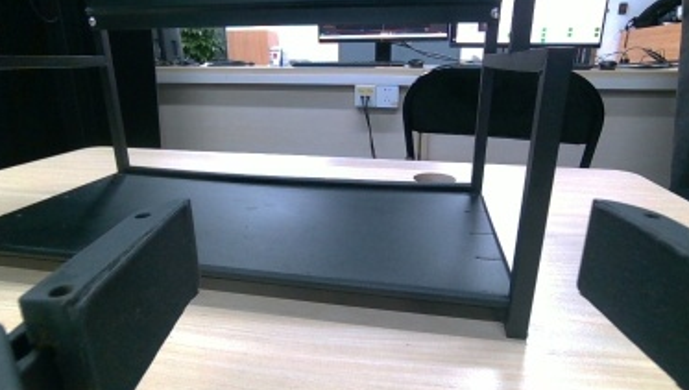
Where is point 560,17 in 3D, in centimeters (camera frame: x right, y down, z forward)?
(88.0, -72.3, 159.6)

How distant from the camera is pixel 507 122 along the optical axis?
0.962 meters

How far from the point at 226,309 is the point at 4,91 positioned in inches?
61.37

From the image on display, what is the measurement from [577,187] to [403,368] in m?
0.390

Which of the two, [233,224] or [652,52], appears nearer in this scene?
[233,224]

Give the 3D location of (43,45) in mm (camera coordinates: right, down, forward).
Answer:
(-1049, -522, 1396)

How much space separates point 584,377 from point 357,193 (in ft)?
0.815

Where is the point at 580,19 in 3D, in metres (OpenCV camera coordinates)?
(0.954, -0.708, 1.579)

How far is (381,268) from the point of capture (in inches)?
10.26

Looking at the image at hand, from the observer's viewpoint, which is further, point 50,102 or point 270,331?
point 50,102

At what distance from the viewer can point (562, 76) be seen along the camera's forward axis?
17.6cm

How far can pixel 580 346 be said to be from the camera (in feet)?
0.685

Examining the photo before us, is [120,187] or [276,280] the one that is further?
[120,187]

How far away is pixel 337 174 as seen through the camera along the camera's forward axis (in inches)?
19.06

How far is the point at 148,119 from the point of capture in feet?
4.759

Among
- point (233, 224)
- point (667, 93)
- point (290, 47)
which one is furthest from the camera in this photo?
point (290, 47)

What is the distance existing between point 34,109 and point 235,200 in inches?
58.06

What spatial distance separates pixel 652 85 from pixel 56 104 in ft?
7.003

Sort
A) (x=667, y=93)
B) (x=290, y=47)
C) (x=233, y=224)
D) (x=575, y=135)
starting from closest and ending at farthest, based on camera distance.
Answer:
1. (x=233, y=224)
2. (x=575, y=135)
3. (x=667, y=93)
4. (x=290, y=47)

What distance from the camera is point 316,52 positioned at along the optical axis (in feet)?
11.823

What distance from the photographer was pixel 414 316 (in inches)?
9.14

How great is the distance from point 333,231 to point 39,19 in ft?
5.258

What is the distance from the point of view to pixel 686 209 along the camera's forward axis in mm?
426
